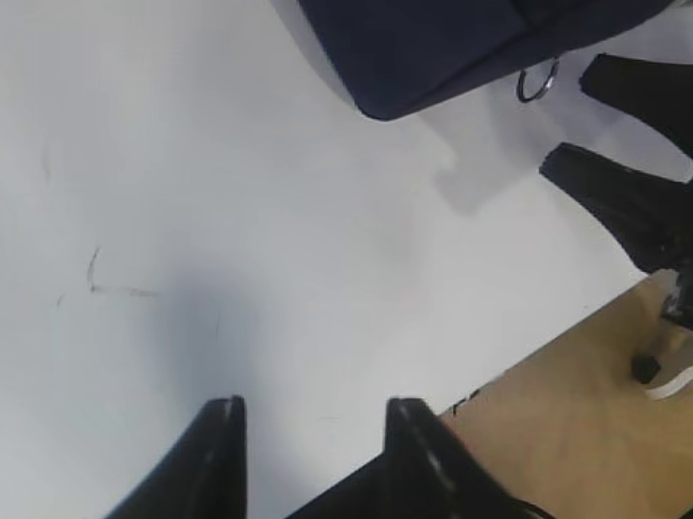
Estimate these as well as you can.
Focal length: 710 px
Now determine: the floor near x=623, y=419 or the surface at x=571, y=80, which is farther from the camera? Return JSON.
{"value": "floor near x=623, y=419"}
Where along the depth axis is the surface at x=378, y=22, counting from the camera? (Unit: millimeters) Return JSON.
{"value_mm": 323}
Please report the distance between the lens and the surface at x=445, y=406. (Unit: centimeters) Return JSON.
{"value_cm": 41.1}
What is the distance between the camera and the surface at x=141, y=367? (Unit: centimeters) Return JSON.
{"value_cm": 34.2}
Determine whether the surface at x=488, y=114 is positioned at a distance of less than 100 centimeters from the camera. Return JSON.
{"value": true}
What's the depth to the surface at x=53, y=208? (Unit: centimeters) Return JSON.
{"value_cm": 32.5}
